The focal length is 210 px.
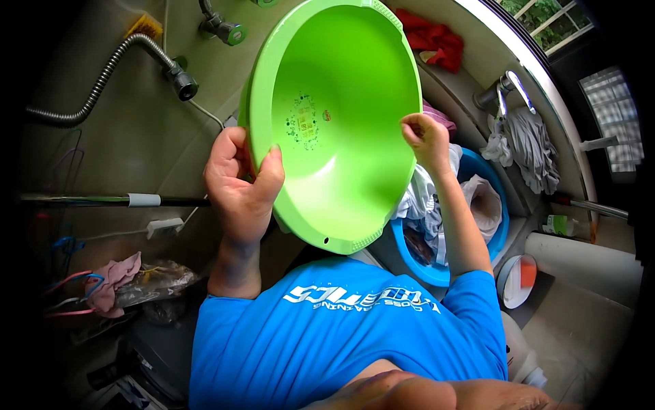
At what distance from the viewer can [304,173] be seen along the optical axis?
0.432m

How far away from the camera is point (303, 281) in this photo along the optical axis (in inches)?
11.07

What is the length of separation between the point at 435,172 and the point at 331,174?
20.9 centimetres

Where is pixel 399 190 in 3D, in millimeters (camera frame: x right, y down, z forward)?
(137, -42, 400)

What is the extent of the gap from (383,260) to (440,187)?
0.413 metres

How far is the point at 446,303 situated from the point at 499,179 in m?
0.435

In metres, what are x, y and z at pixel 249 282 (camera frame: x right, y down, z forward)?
(-0.116, 0.101, 0.273)

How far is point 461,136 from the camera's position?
515 mm

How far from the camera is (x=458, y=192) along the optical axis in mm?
297

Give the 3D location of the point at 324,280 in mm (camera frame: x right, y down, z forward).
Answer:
(-8, 96, 286)

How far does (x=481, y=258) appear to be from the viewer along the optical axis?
0.279m

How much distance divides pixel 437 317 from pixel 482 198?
52.4 cm

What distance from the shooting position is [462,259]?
0.977 feet

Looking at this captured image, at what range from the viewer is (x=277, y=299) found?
245mm

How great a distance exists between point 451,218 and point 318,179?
268mm

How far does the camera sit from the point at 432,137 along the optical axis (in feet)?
0.937

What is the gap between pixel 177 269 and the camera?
0.573 metres

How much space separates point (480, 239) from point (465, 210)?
5.9 centimetres
